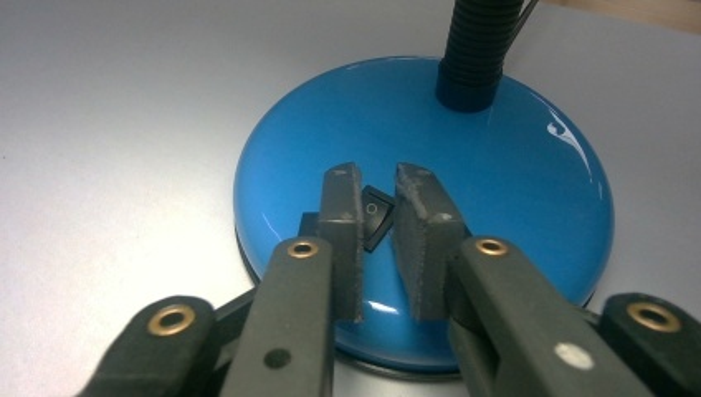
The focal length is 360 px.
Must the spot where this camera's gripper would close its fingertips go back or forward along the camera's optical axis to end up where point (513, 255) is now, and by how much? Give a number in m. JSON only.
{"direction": "back", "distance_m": 0.044}

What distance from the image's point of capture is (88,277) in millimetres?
131

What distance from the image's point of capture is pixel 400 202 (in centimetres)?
9.1

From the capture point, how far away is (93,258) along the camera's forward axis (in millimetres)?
135

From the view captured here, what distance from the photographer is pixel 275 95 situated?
190mm

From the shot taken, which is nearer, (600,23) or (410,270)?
(410,270)

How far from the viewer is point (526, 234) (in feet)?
0.373

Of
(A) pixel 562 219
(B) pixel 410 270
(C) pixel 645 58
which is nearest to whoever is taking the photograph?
(B) pixel 410 270

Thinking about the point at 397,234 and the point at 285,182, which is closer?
the point at 397,234

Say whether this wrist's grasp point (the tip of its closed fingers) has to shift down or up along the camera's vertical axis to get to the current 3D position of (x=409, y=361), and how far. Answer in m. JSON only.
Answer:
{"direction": "down", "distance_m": 0.041}

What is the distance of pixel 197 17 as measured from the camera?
0.245 m

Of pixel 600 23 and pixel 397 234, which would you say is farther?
pixel 600 23

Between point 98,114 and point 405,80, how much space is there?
15.8cm

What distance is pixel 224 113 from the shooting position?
18.4 cm

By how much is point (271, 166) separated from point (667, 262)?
150mm

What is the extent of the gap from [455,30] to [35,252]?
7.03 inches

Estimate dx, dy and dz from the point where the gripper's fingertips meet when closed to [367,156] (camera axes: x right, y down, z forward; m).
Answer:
(-0.002, -0.022, 0.020)

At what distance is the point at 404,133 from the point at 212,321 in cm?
10.2

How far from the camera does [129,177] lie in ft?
0.522

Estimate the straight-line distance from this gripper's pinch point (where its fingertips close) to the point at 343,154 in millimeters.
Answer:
32

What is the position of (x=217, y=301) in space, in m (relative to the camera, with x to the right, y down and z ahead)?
(-0.046, 0.036, 0.125)

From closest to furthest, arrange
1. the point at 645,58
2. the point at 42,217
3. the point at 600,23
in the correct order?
the point at 42,217 → the point at 645,58 → the point at 600,23

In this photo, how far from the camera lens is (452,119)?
0.142 metres

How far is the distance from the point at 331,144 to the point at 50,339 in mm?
115

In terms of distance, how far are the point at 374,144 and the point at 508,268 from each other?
8.0cm

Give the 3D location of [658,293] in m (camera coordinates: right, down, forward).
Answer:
(0.108, 0.033, 0.125)

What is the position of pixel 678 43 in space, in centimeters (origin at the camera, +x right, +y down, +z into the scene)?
(19.7, -9.3, 21.5)
